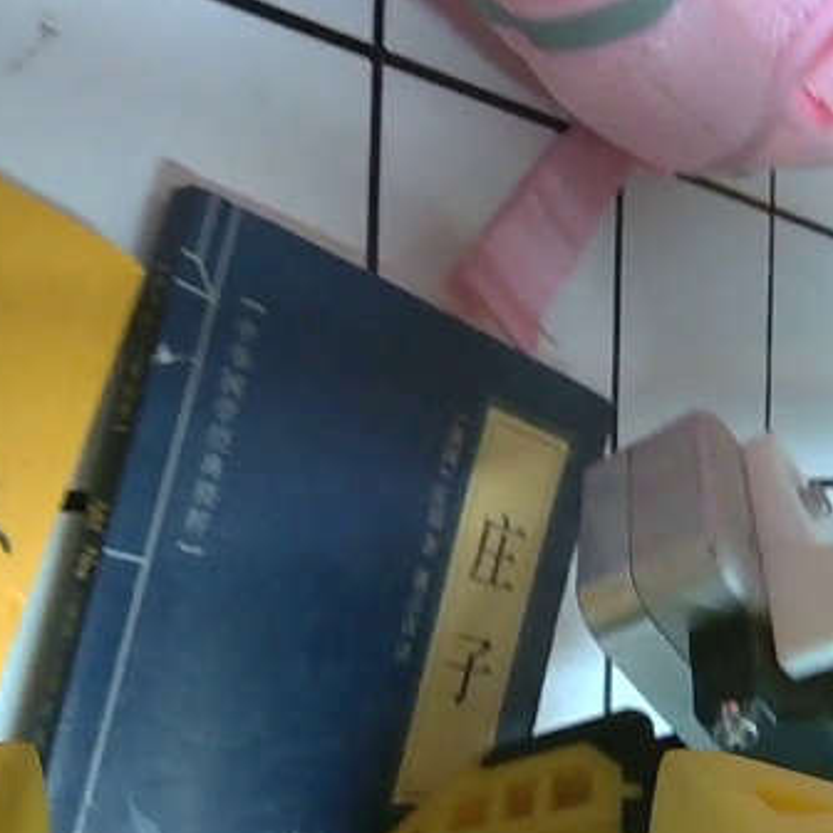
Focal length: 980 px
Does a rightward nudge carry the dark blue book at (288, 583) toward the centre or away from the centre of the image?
toward the centre
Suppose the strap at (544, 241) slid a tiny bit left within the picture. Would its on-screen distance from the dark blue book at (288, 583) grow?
no
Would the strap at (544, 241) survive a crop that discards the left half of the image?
yes
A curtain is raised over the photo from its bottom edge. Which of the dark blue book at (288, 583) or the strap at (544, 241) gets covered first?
the dark blue book
